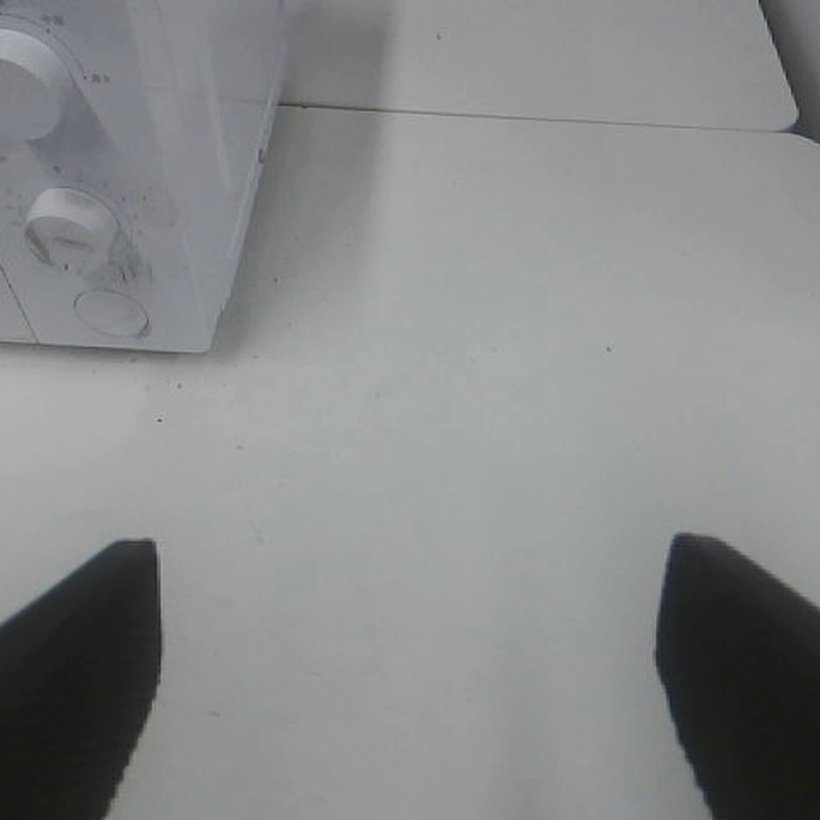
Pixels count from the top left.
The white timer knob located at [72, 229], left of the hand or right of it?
left

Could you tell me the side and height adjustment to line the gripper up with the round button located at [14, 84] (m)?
0.139 metres left; 0.060 metres up

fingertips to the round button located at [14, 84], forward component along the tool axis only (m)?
0.232 metres

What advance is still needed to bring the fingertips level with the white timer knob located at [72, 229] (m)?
0.269 metres

